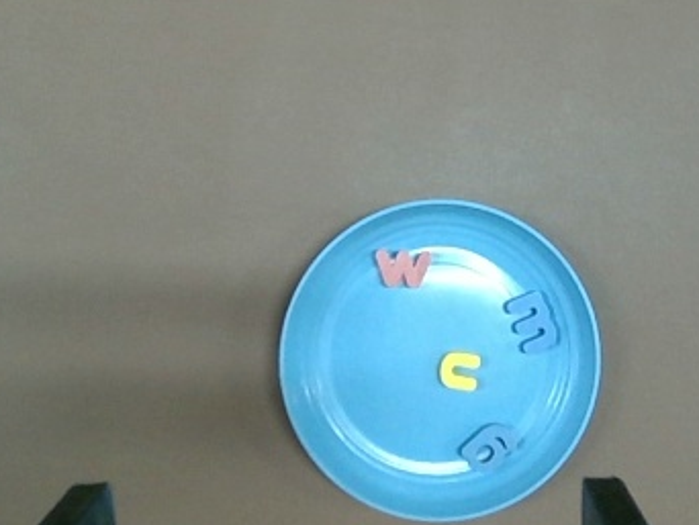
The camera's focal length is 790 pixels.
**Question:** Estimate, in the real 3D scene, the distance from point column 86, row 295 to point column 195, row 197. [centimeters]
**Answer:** 9.2

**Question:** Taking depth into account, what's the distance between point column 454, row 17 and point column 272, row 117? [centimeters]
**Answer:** 13.4

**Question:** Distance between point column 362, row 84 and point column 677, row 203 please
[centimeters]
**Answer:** 21.9

